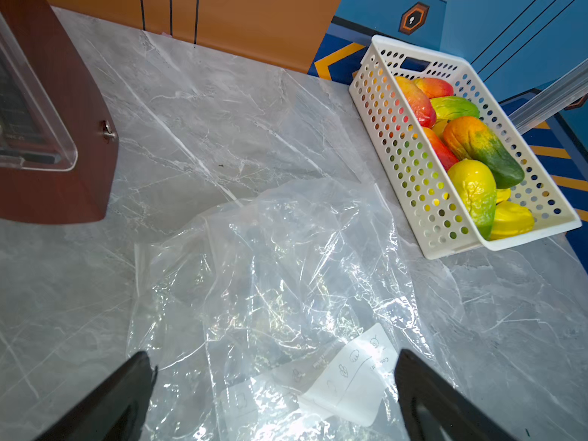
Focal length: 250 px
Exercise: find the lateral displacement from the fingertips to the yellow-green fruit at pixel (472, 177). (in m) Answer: right by 0.263 metres
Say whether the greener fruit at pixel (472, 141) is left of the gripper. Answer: nope
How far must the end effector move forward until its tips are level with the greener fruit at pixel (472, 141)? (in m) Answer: 0.318 metres
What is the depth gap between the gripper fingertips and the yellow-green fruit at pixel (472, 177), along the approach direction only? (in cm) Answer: 26.4 centimetres
